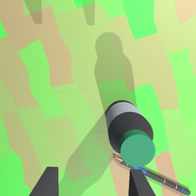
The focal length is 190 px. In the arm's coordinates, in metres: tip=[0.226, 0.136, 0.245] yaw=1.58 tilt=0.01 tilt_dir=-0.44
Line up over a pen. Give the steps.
Pen: pixel (157, 177)
Spot straight below the gripper: (96, 117)
Gap right in the picture ≈ 0.093 m
Gap up in the picture ≈ -0.087 m
Picture right, in the arm's axes = (cos(yaw), sin(yaw)) = (cos(1.58), sin(1.58)) = (-0.009, 1.000)
Picture up, in the arm's axes = (-sin(yaw), cos(yaw)) = (-1.000, -0.009)
Move = gap right × picture right + gap up × picture up = 0.093 × (-0.009, 1.000) + (-0.087) × (-1.000, -0.009) = (0.086, 0.094) m
Target = tip + move = (0.226, 0.136) + (0.086, 0.094) = (0.312, 0.230) m
Length of the move = √(0.086² + 0.094²) = 0.127 m
Lined up before moving (within 0.02 m)? 0.127 ≥ 0.02, so no
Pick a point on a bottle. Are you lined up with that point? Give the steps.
Bottle: pixel (130, 134)
Spot straight below the gripper: (96, 117)
Gap right in the picture ≈ 0.030 m
Gap up in the picture ≈ 0.018 m (measured parallel to the ground, though from here the point appears below the landing spot)
Picture right, in the arm's axes = (cos(yaw), sin(yaw)) = (cos(1.58), sin(1.58)) = (-0.009, 1.000)
Picture up, in the arm's axes = (-sin(yaw), cos(yaw)) = (-1.000, -0.009)
Move = gap right × picture right + gap up × picture up = 0.030 × (-0.009, 1.000) + 0.018 × (-1.000, -0.009) = (-0.018, 0.030) m
Target = tip + move = (0.226, 0.136) + (-0.018, 0.030) = (0.208, 0.166) m
Length of the move = √((-0.018)² + 0.030²) = 0.035 m
Lined up (within 0.02 m)? 0.035 ≥ 0.02, so no
